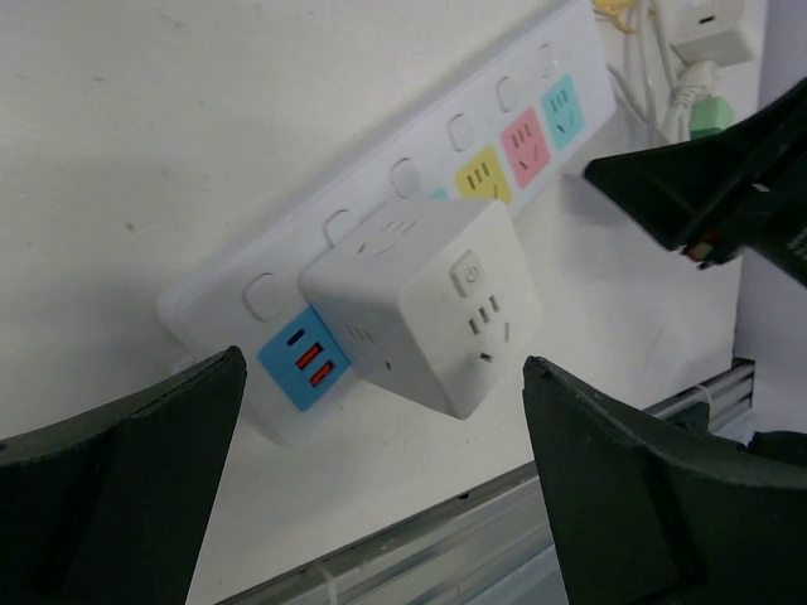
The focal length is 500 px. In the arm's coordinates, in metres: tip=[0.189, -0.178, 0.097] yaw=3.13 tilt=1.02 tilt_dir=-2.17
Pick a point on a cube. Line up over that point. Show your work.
Cube: at (435, 309)
Spot straight below the gripper: (286, 339)
Gap right in the image ≈ 0.020 m
Gap up in the image ≈ 0.016 m
Image right, in the arm's axes = (cos(yaw), sin(yaw)) = (cos(3.13), sin(3.13)) = (-1.000, 0.012)
Image up, in the arm's axes = (-sin(yaw), cos(yaw)) = (-0.012, -1.000)
Move = gap right × image right + gap up × image up = 0.020 × (-1.000, 0.012) + 0.016 × (-0.012, -1.000) = (-0.020, -0.016) m
New position = tip + move = (0.189, -0.178) + (-0.020, -0.016) = (0.169, -0.194) m
Length of the move = √((-0.020)² + (-0.016)²) = 0.026 m
Already lined up (within 0.02 m)? 0.026 ≥ 0.02, so no
